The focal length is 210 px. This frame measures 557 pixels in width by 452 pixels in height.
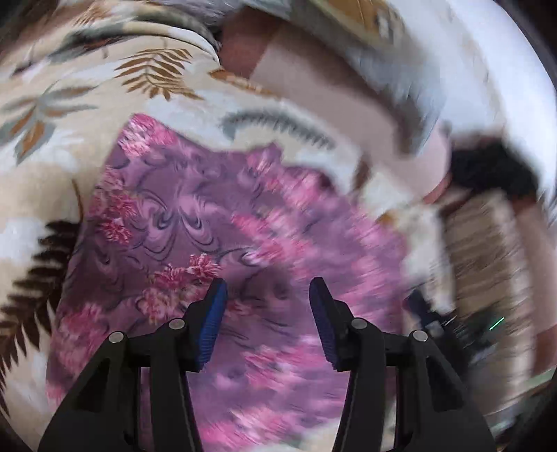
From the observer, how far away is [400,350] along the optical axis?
0.202ft

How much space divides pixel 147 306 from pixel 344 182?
1.088ft

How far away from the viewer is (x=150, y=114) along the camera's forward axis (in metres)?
0.191

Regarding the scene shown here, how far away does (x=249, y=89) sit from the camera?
0.318 m

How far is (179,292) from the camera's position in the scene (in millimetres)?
144

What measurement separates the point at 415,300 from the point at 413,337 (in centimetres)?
22.2

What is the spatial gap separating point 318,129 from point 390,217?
0.233 metres

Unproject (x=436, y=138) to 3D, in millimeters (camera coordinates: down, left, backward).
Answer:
(-266, -502, -456)

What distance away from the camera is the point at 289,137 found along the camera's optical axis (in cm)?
30.6

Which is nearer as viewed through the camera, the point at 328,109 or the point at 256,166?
the point at 256,166

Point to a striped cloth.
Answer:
[484,250]

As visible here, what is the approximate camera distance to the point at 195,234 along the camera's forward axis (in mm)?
157

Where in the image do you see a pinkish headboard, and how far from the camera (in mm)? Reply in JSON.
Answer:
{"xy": [313, 80], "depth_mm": 344}

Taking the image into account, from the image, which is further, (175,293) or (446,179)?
(446,179)

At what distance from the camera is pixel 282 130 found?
0.304 meters

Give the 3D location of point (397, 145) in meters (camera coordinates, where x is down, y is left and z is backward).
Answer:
(-0.203, -0.320, -0.436)

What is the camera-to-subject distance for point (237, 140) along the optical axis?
0.247 metres

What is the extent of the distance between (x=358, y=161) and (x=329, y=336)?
42.0cm

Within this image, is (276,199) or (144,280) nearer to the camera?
(144,280)
